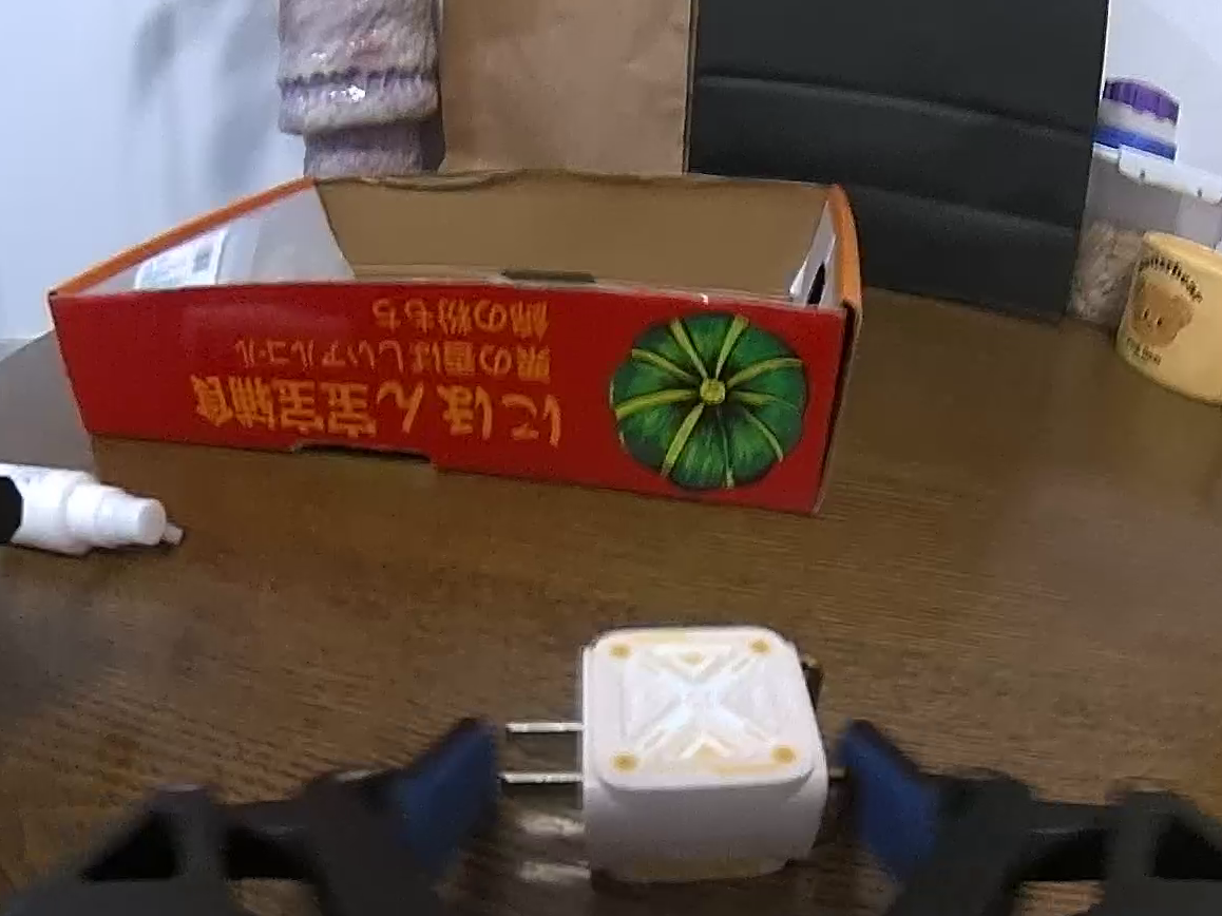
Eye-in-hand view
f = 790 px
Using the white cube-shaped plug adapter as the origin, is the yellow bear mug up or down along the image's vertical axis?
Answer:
up
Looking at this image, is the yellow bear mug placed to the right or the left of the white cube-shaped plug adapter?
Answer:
right
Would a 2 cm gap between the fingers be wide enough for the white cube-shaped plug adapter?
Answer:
no
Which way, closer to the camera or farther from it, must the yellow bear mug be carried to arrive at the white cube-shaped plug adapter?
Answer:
closer
